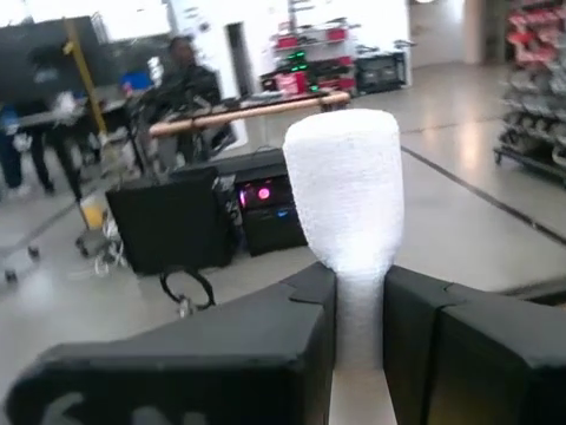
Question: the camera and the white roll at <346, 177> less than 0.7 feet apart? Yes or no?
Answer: Yes.

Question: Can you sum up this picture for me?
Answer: A black gripper pinches a pale, flared object in front of a cluttered, blurry indoor work area.

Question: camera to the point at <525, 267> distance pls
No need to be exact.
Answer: Roughly 6 feet.

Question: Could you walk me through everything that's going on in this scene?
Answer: A black two-fingered gripper is holding an upright white object with a rough, cloth-like look that flares out toward the top. Behind it is a blurry, workshop-like room with a table, black boxes with glowing lights, and a person in dark clothing. Racks filled with red and grey items stand on the right.

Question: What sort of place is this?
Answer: An indoor workshop or lab-like space.

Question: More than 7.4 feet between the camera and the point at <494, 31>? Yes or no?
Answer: Yes.

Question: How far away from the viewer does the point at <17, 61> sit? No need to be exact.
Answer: Roughly 8 feet.

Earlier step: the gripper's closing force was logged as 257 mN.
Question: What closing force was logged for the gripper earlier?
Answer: The logged closing force was 257 mN.

